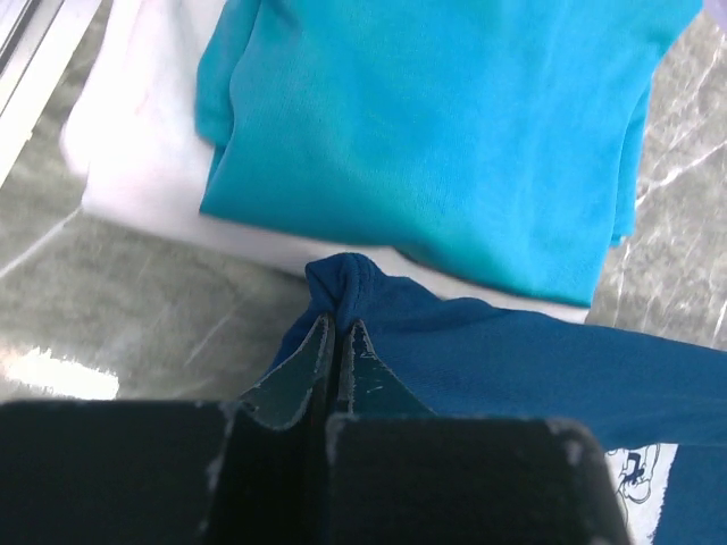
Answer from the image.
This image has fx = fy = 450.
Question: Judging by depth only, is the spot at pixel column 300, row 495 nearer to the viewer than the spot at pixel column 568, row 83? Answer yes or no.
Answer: yes

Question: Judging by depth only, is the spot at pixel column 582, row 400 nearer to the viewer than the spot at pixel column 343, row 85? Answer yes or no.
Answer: no

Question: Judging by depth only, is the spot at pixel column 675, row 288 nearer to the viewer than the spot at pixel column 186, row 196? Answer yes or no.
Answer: no

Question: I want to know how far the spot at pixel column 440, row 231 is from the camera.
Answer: Around 7.2 inches.

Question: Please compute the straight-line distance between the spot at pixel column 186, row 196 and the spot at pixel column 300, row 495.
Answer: ~5.7 inches

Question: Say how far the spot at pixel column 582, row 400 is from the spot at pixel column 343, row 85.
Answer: I'd say 8.1 inches.

